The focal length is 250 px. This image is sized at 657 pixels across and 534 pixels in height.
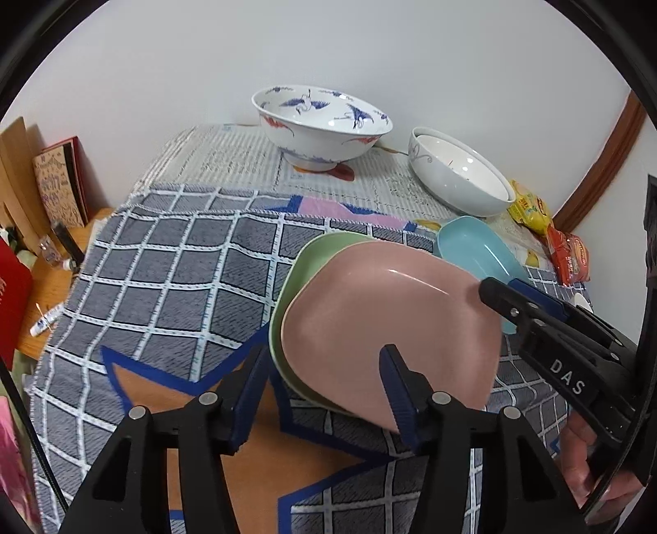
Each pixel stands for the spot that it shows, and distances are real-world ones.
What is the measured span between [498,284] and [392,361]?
0.312 feet

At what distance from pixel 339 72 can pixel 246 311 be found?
38.0 cm

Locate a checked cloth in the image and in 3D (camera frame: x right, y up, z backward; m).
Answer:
[164,279], at (-0.125, 0.005, -0.170)

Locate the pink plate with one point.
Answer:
(390, 325)

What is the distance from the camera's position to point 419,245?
10.13 inches

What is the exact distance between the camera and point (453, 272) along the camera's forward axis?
158 millimetres

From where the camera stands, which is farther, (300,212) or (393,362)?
(300,212)

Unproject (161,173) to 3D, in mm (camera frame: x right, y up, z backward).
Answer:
(-204, 141, -246)

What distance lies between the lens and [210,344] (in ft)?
0.487

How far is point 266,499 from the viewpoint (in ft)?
0.372

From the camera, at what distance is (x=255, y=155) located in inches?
11.75

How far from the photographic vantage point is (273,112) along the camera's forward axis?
288 mm

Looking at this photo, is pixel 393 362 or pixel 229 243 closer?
pixel 393 362

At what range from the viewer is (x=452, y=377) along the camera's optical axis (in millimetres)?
139

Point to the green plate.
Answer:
(306, 267)

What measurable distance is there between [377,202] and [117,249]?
294 millimetres

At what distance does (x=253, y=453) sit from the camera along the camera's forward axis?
124 mm

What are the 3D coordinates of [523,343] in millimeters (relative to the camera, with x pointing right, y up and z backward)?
(93, -27, -88)

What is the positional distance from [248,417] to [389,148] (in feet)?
1.535

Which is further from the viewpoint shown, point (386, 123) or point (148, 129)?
point (148, 129)
